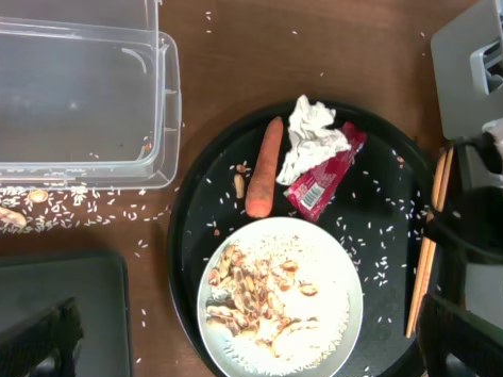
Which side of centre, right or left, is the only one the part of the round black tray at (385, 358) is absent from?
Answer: left
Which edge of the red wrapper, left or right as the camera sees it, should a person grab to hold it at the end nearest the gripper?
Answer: left
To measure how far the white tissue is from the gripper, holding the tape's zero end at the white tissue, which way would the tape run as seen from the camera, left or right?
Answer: left
